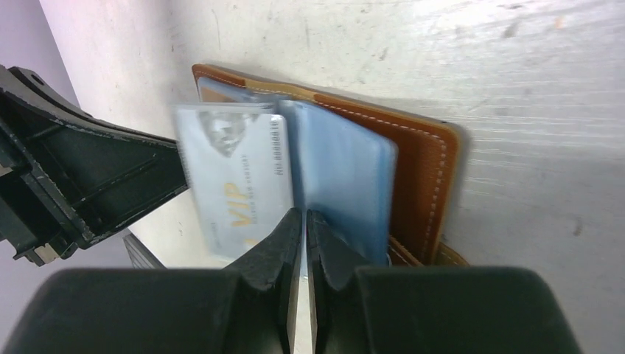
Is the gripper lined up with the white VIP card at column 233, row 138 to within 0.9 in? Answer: No.
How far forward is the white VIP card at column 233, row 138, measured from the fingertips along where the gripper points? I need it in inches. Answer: 0.9 in.
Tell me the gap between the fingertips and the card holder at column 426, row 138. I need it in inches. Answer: 2.8 in.
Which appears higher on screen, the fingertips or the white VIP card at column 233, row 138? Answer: The white VIP card at column 233, row 138.
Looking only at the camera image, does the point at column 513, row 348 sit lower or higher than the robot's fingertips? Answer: Lower.
